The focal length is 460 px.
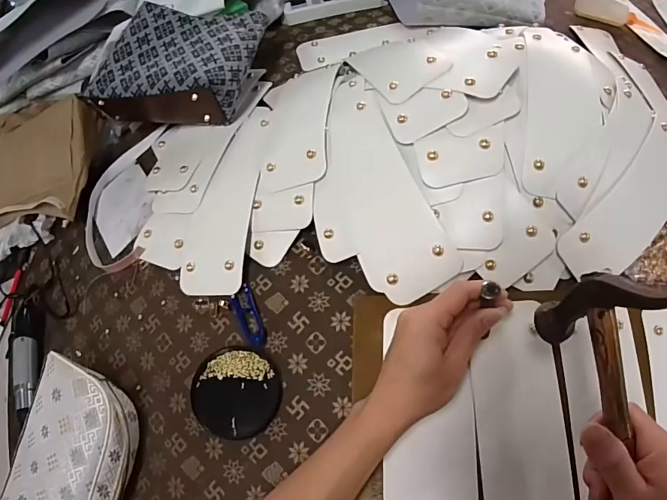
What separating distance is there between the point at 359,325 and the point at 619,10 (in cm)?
77.2

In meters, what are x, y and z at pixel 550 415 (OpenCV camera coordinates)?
(0.202, 0.157, 0.380)

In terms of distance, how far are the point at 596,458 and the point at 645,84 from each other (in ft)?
2.011

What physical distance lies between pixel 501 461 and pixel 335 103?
0.455 meters

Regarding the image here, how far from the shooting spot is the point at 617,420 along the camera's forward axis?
25.1cm

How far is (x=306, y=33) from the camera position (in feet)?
2.538

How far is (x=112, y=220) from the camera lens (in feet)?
2.011

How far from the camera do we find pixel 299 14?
78.3 cm

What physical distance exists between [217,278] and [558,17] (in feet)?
2.516

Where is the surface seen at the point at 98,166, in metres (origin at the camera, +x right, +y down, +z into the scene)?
(-0.376, -0.136, 0.654)

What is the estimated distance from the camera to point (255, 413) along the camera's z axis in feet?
1.465

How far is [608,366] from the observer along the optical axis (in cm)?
25.8

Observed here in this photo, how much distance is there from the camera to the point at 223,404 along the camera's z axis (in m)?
0.456

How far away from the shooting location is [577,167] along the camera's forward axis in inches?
16.75

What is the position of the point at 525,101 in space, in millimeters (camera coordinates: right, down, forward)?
(198, -166, 448)

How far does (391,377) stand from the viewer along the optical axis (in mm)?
368

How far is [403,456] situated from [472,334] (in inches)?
5.22
